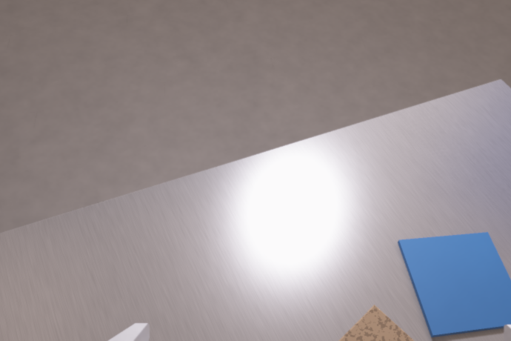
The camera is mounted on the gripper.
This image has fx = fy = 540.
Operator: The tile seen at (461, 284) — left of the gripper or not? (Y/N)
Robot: N.
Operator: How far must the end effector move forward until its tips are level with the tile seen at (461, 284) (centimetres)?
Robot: Around 26 centimetres.
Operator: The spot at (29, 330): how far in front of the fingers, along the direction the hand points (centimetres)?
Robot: Around 20 centimetres.
